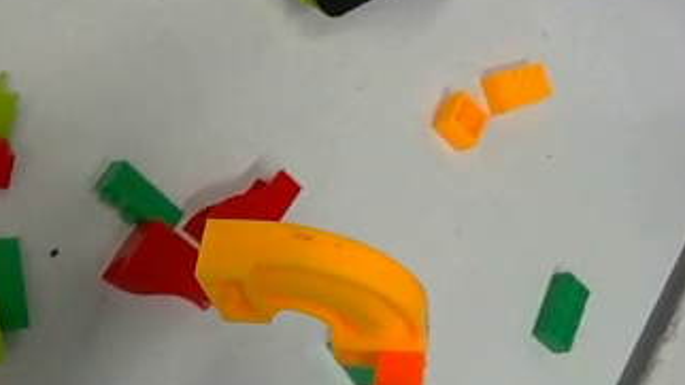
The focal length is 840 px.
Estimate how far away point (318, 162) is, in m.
0.289
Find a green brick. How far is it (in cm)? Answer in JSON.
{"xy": [566, 298], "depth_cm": 35.8}
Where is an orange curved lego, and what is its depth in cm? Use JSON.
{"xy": [258, 266], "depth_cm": 12.1}
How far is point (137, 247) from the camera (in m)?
0.228
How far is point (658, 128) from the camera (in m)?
0.433
